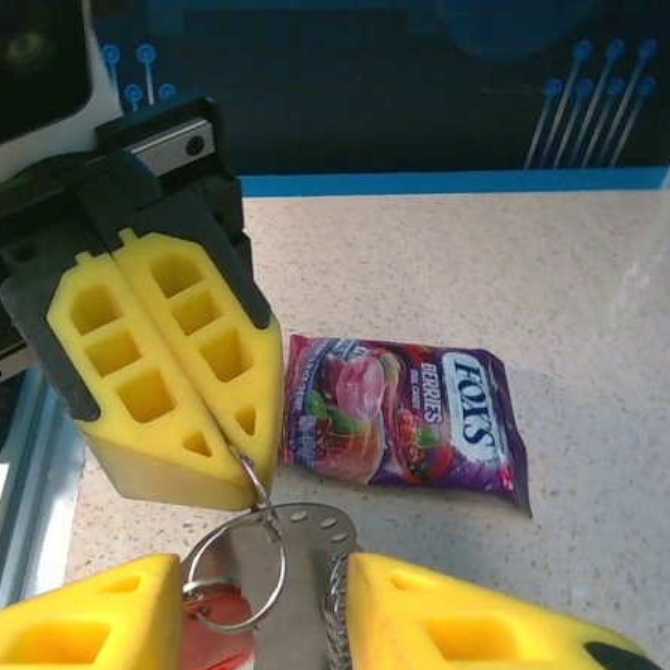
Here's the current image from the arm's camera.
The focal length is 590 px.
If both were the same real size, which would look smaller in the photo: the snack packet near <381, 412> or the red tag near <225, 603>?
The snack packet.
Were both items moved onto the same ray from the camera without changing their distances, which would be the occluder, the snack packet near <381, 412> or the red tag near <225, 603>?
The red tag.
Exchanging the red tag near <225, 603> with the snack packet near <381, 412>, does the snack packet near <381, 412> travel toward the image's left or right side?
Left.
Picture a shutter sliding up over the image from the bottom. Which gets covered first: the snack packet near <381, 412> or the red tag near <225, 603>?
The red tag.
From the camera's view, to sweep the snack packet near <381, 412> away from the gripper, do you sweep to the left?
No.
